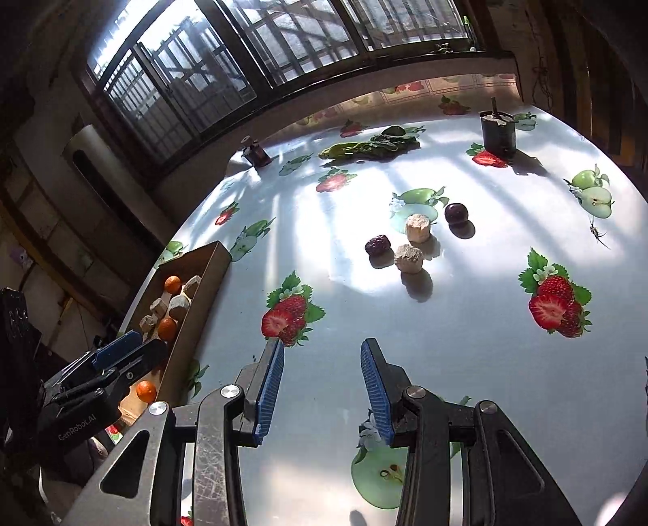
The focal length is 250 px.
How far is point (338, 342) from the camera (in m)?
0.215
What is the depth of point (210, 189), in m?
1.641
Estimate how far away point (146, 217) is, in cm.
161.1
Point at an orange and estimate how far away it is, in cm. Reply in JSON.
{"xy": [147, 393], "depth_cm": 24.6}
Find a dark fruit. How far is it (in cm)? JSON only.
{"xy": [376, 245], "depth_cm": 24.9}
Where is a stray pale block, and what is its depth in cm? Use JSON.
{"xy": [408, 258], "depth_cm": 20.7}
